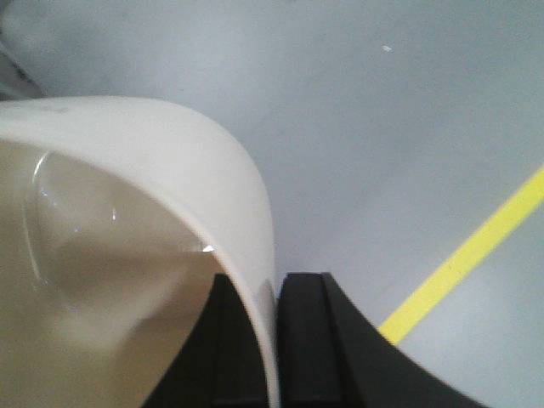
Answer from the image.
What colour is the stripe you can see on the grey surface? Yellow.
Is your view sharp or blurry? It's rather blurry, with soft edges across the picture.
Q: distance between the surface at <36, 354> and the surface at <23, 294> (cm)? Approximately 2 cm
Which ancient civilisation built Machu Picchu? Machu Picchu was built by the Inca in the 15th century.
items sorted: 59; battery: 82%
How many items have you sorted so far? I've sorted 59 items so far.
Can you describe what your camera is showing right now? A glossy, rounded off-white object fills the left side, with dark gripper-like parts at the bottom and a grey surface with a yellow stripe behind them.
